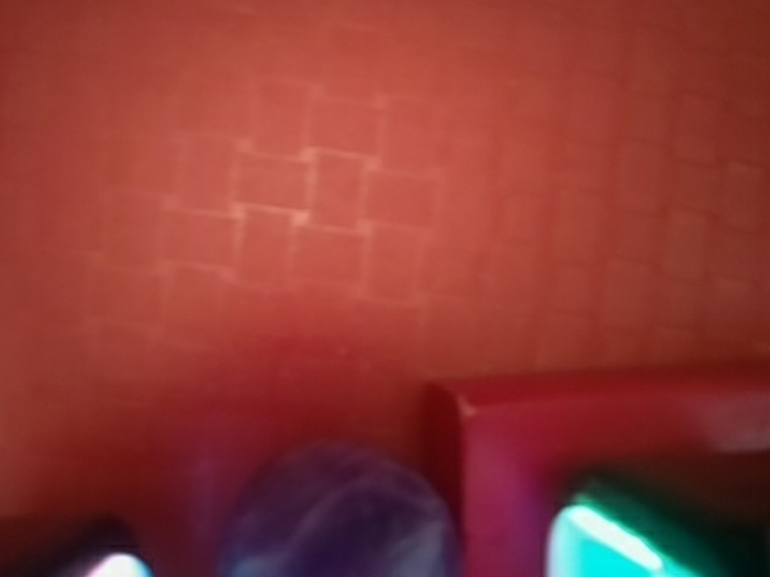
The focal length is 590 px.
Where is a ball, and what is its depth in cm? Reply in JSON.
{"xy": [340, 554], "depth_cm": 5.3}
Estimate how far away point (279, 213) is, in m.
0.075
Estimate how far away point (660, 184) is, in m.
0.081
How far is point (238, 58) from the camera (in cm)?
7.4
